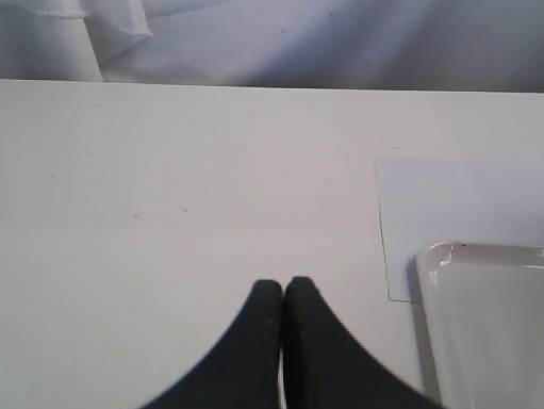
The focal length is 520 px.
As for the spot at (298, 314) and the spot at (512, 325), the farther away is the spot at (512, 325).
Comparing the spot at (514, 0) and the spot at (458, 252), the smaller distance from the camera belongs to the spot at (458, 252).
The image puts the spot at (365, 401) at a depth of 68 millimeters.
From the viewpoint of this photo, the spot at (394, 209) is 465 millimeters away.
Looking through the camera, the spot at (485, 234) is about 433 millimeters away.
